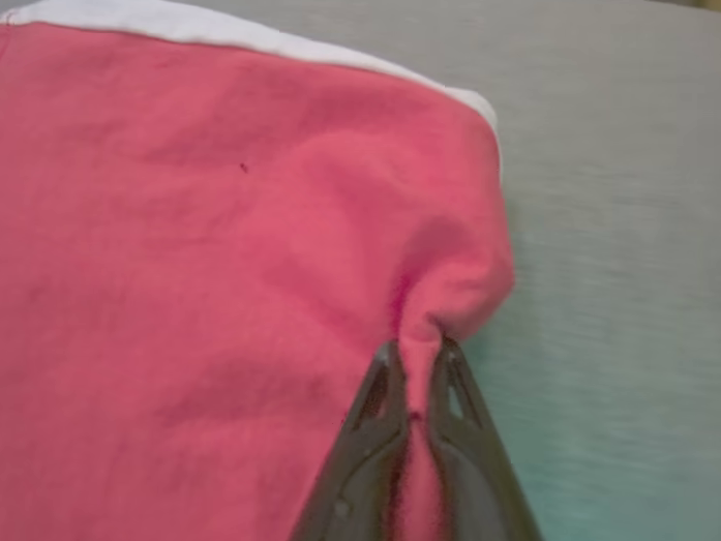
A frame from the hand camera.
which one closer to camera, point (310, 13) or point (694, 411)?
a) point (310, 13)
b) point (694, 411)
b
From the camera, how far is point (717, 167)?
a) 125 millimetres
b) 55 millimetres
c) 83 millimetres
d) 189 millimetres
d
Give me the depth of point (92, 196).
a) 367 millimetres
b) 168 millimetres
b
I'd like the distance from the camera to point (514, 88).
a) 2107 millimetres
b) 214 millimetres
c) 458 millimetres
d) 982 millimetres
b
